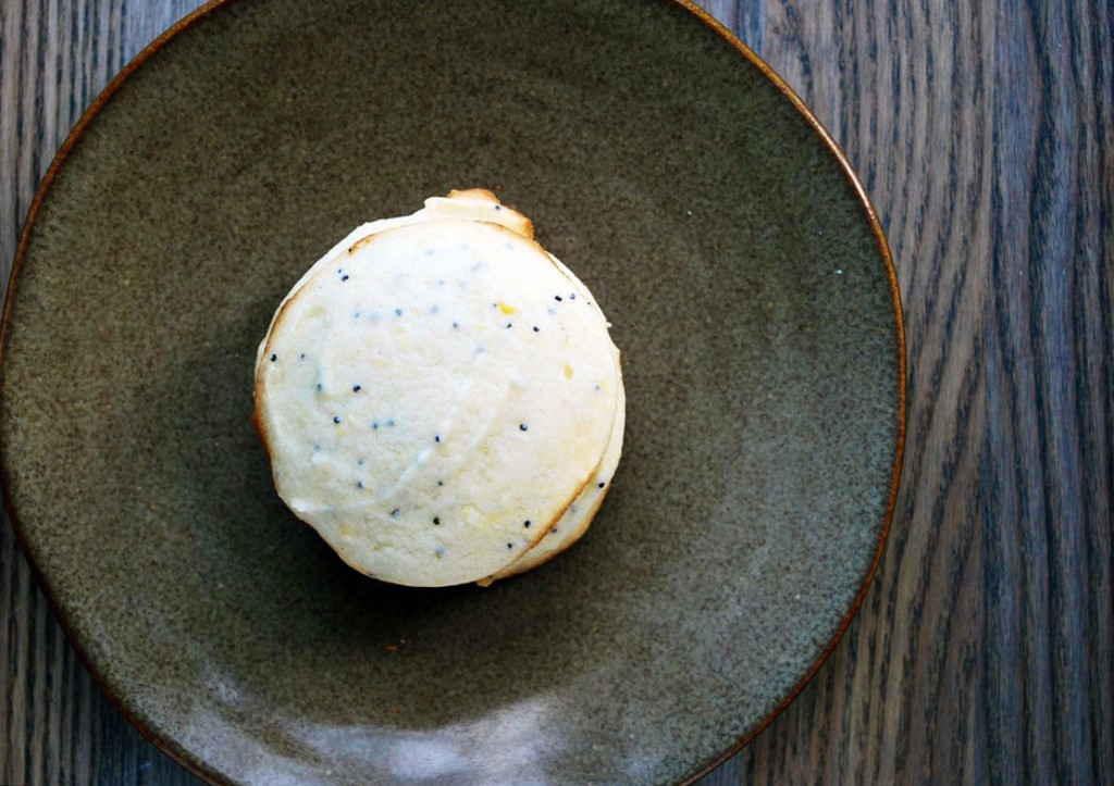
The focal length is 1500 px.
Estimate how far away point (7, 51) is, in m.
0.328
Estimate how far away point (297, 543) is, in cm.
32.5
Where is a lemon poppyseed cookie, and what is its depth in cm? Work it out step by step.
Pixel: (443, 397)
Opposite edges: (425, 202), (459, 581)
Size in the image = √((459 − 425)² + (581 − 202)²) = 381 px
True size ≈ 7.6 cm
Depth = focal length × true size ÷ size in the image = 1500 × 7.6 ÷ 381 = 29.9 cm
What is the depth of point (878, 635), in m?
0.336
